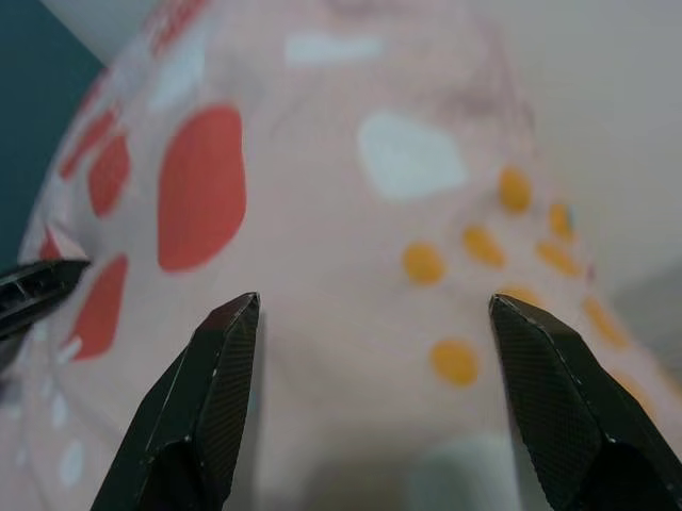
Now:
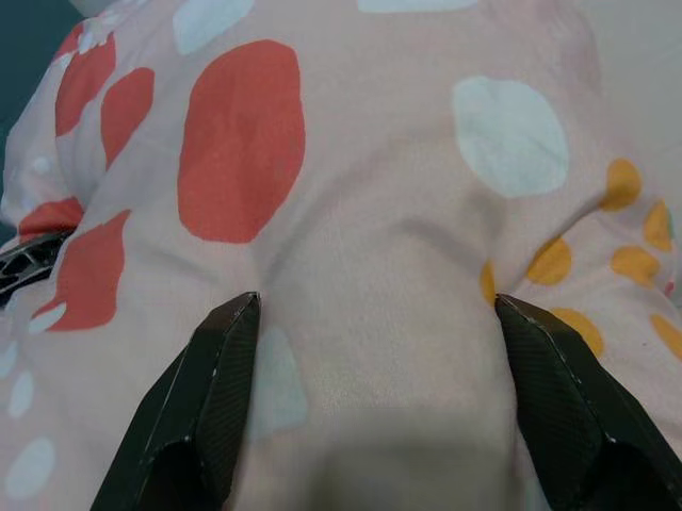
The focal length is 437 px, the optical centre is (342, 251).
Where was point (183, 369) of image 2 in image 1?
on the gripper
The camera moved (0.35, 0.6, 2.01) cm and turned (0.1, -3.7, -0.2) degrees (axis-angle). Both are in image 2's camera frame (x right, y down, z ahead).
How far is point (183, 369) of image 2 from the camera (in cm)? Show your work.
Same point in image 1: it moves with the camera, so can't triangulate
Depth by eye ≈ 7.7 cm
